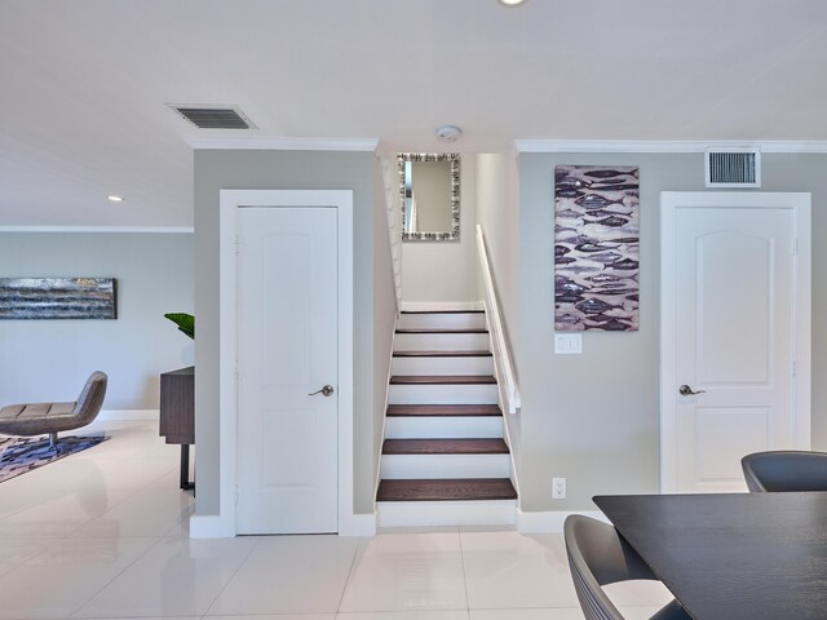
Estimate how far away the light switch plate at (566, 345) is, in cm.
257.4
